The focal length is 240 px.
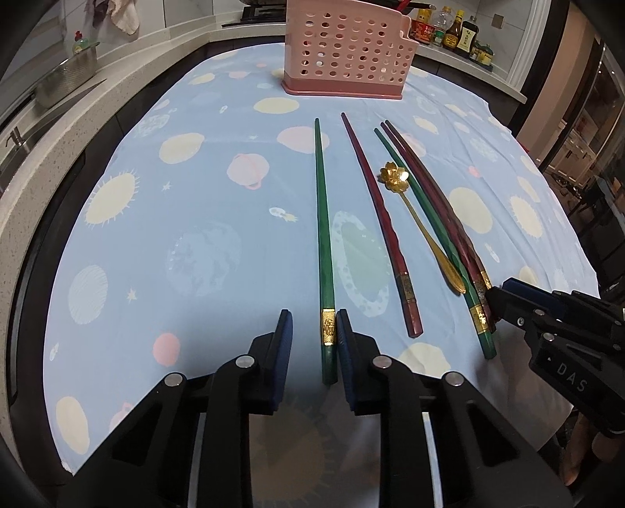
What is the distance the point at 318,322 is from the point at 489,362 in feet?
0.401

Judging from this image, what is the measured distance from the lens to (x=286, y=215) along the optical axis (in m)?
0.161

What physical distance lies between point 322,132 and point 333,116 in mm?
42

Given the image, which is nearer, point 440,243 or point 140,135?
point 440,243

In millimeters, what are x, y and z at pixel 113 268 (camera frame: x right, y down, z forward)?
(-143, 11, 129)

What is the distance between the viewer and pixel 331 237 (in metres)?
0.155

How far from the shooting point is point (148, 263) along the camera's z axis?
134mm

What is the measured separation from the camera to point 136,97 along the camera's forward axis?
0.256m

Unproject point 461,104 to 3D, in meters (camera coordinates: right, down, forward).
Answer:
(0.315, -0.316, 0.363)

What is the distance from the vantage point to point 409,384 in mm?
61

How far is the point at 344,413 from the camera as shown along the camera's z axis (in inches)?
4.02

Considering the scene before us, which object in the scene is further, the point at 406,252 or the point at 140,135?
the point at 140,135

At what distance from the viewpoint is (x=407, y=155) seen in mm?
213

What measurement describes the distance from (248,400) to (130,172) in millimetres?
234

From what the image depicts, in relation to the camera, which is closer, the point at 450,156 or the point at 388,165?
the point at 388,165

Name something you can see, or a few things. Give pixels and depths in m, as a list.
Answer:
- gold flower spoon (420, 229): 0.167 m
- pink holed utensil basket (347, 51): 0.221 m

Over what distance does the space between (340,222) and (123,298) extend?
0.517 ft

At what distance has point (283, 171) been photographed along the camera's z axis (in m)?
0.183
